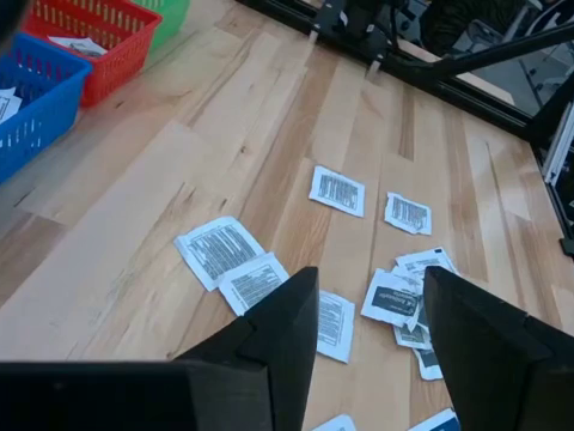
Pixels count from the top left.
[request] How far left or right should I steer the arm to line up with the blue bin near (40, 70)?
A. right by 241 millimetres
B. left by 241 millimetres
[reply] B.
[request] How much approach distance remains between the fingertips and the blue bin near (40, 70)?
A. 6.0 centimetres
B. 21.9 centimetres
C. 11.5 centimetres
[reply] B.
